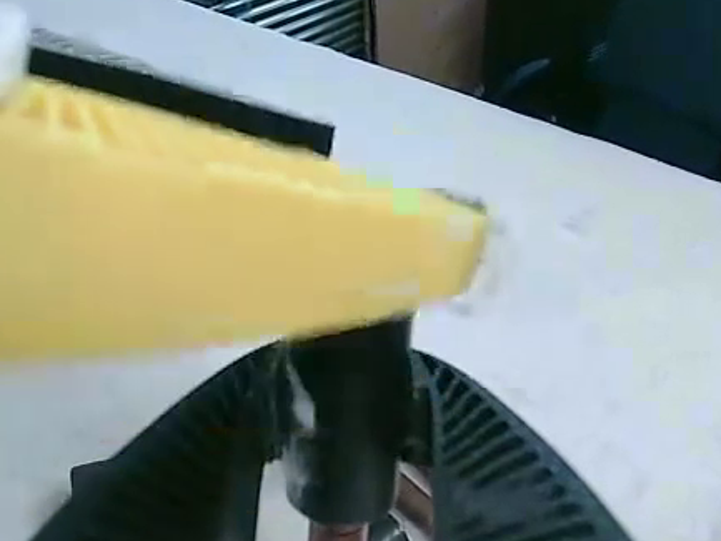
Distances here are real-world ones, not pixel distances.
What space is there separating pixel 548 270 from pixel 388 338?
25.5 centimetres

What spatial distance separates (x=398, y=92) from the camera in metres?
0.505

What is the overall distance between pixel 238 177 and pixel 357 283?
0.021m

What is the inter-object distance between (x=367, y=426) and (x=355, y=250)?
0.039 meters

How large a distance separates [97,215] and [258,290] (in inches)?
0.83

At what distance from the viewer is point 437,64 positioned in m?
1.447

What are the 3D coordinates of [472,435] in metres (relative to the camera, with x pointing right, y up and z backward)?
(0.016, -0.024, -0.108)

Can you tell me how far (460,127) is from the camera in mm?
469

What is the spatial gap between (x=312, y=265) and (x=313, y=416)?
38 millimetres

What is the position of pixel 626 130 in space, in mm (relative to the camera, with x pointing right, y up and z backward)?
(174, 91, -484)

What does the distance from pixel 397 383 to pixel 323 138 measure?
0.043m

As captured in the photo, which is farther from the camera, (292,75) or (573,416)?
(292,75)

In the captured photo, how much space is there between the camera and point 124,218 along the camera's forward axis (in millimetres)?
74

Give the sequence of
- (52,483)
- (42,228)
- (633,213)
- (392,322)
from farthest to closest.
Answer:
1. (633,213)
2. (52,483)
3. (392,322)
4. (42,228)

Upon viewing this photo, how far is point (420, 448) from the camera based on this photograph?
0.401ft

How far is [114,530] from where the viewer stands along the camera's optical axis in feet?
0.288

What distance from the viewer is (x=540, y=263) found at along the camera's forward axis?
0.358m

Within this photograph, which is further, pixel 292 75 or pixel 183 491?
pixel 292 75

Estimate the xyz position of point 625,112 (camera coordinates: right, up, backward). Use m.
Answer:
(0.172, 0.103, -0.481)

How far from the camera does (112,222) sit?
0.073 metres

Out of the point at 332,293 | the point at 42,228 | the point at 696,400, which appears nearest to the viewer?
the point at 42,228

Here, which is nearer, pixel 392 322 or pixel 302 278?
pixel 302 278

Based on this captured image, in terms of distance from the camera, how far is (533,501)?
0.304 ft
